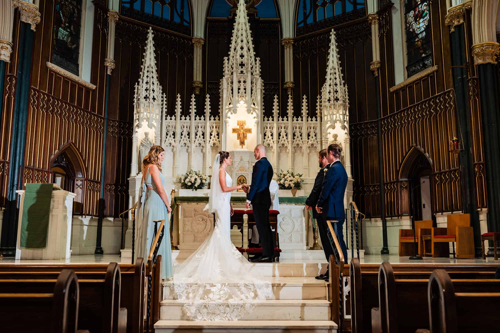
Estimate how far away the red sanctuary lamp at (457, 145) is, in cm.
907.0
